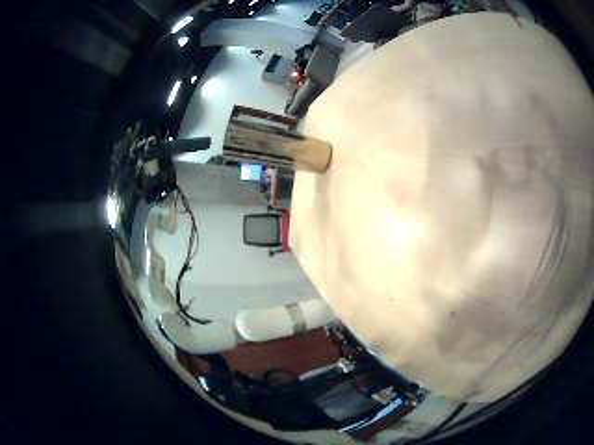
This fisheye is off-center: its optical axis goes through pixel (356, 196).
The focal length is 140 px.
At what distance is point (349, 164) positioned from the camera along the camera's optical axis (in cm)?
31.5

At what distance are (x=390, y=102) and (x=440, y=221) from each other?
22.9cm

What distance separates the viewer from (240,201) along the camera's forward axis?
1.970 m

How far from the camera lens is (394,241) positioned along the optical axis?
0.207 m

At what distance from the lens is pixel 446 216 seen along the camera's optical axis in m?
0.152

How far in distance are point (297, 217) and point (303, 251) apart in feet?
0.493

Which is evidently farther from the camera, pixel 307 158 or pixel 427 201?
pixel 307 158

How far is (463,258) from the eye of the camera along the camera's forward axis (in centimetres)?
12.8

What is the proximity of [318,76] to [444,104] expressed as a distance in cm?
272.4

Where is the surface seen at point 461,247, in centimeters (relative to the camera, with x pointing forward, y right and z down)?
(13.3, 12.2, 6.0)

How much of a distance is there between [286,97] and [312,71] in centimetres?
198.7

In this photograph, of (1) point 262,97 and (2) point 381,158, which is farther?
(1) point 262,97

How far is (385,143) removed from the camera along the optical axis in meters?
0.239

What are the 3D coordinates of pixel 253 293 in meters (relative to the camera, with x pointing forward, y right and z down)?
(1.233, -1.293, 1.225)

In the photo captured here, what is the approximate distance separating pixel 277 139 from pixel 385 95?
0.861ft

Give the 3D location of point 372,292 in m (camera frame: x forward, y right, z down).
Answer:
(0.228, 0.029, 0.180)

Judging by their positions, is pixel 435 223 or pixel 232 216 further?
pixel 232 216

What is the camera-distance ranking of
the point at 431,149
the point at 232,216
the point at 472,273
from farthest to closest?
the point at 232,216 > the point at 431,149 > the point at 472,273

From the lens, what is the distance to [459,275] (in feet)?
0.417

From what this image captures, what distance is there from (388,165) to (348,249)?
195mm

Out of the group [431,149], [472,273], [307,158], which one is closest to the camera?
[472,273]

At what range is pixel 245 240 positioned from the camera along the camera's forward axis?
1.537 meters

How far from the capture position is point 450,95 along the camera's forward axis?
147mm
